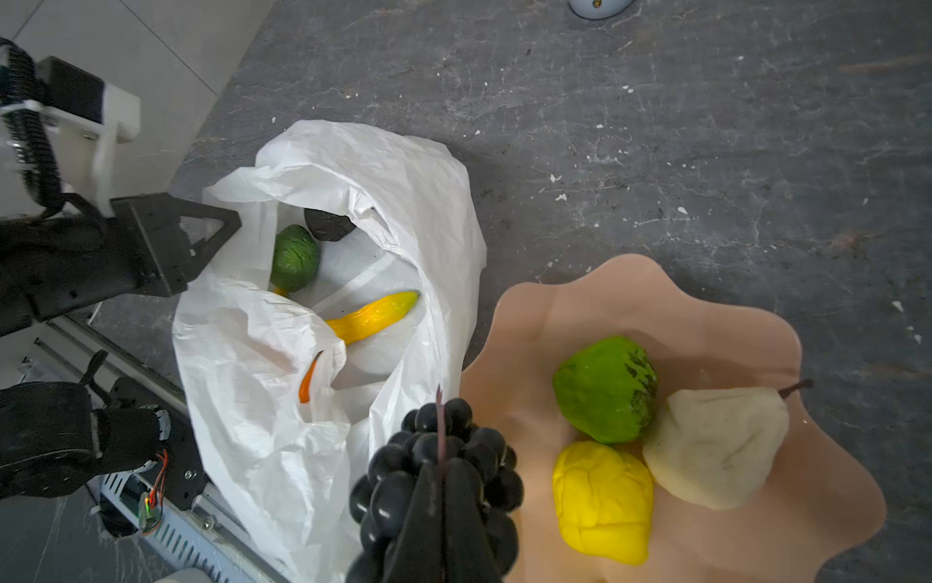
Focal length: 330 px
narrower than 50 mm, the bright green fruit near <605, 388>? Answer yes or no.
no
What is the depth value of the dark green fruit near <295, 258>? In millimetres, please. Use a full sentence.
In this image, the depth of the dark green fruit near <295, 258> is roughly 371 mm.
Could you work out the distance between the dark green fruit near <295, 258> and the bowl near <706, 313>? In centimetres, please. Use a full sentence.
The bowl near <706, 313> lies at a distance from the dark green fruit near <295, 258> of about 39 cm.
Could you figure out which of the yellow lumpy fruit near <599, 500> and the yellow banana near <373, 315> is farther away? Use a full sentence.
Of the yellow lumpy fruit near <599, 500> and the yellow banana near <373, 315>, the more distant from the viewpoint is the yellow banana.
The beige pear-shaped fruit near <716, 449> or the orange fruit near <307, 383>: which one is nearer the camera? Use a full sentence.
Between the orange fruit near <307, 383> and the beige pear-shaped fruit near <716, 449>, the nearer to the camera turns out to be the beige pear-shaped fruit.
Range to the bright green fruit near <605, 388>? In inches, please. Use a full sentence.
The z-distance from the camera to the bright green fruit near <605, 388> is 9 in.
